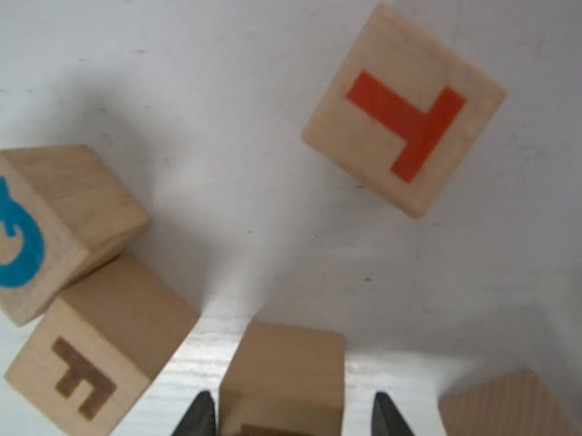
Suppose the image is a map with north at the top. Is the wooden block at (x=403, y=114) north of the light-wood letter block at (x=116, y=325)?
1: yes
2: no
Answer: 1: yes
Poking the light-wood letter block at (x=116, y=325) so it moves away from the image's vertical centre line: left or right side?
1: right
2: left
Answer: 1: right
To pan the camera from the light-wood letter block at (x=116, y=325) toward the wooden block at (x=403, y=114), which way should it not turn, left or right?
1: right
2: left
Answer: 2: left
